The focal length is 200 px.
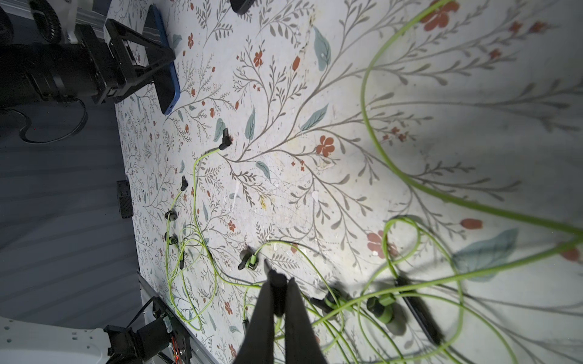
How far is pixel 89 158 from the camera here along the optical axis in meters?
0.60

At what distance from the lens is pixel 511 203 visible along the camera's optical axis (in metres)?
0.10

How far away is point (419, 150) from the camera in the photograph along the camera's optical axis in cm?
11.8

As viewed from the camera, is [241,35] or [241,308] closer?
[241,35]

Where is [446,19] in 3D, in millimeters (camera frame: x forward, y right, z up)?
(103, 83, 75)

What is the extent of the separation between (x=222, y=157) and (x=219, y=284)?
0.580 ft

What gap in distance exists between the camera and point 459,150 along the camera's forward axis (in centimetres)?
10.6

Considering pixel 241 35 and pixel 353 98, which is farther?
pixel 241 35

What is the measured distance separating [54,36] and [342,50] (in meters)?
0.32

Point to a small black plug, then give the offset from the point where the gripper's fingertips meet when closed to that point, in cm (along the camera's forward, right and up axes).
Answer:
(274, 274), offset (-0.5, -0.4, 1.1)

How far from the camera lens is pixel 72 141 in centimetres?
58.1

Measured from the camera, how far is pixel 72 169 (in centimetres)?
57.6

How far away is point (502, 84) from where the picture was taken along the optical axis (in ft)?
0.31

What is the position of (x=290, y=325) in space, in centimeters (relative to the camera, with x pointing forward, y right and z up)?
(6.9, 0.3, -4.6)

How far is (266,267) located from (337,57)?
0.20 metres

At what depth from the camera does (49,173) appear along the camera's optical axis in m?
0.55

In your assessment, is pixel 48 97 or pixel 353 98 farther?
pixel 48 97

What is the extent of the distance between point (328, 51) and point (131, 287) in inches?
33.27
